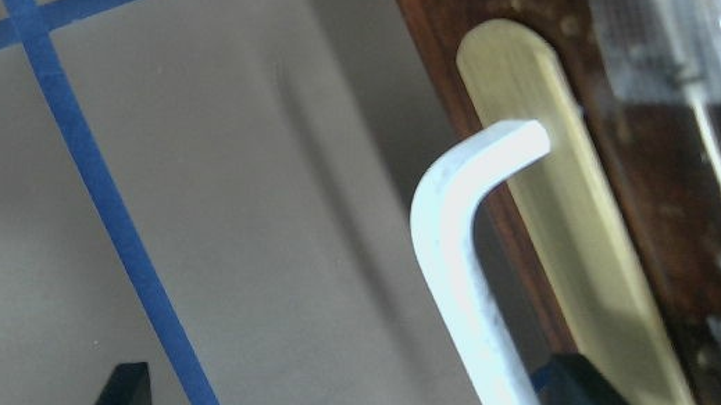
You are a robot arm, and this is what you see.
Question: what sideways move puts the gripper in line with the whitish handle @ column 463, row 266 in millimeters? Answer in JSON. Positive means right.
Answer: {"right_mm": 26}

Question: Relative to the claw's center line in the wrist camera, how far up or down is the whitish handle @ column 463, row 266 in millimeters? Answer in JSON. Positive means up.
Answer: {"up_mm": 31}

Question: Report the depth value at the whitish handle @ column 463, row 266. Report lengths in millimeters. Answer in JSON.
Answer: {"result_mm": 145}

